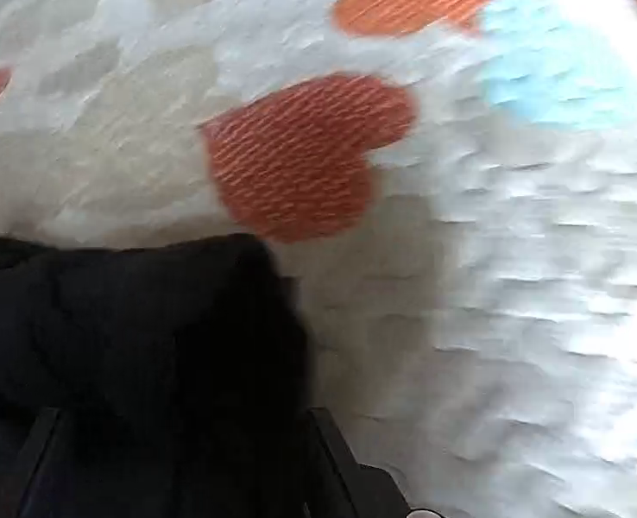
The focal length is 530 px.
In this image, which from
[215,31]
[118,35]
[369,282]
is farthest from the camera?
[118,35]

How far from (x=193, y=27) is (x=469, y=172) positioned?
0.20 m

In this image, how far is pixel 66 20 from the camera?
1.224ft

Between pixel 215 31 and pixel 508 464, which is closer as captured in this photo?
pixel 508 464

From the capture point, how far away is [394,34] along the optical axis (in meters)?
0.24

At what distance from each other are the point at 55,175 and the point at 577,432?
0.26 metres

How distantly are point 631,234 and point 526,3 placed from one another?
0.441 ft

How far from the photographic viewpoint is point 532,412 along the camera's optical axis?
143mm

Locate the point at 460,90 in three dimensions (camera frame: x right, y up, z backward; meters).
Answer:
(0.064, 0.071, -0.215)

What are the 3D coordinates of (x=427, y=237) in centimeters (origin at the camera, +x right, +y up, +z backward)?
(3.8, 0.7, -18.3)

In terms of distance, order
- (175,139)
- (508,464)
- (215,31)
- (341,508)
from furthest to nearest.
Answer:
(215,31) → (175,139) → (508,464) → (341,508)

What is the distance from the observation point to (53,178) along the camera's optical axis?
253mm

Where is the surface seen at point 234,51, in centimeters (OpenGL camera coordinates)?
(-4.1, 11.2, -26.9)

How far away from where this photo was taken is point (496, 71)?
0.712ft

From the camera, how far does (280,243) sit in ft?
0.63

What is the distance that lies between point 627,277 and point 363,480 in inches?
4.97

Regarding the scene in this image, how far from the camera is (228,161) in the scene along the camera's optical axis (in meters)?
0.22

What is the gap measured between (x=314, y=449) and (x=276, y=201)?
11.7 centimetres

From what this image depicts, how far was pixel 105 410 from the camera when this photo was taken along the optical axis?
13.6cm

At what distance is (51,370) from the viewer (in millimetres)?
141

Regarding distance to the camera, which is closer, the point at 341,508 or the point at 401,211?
the point at 341,508

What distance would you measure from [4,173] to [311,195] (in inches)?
7.64

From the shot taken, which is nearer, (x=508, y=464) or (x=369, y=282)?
(x=508, y=464)
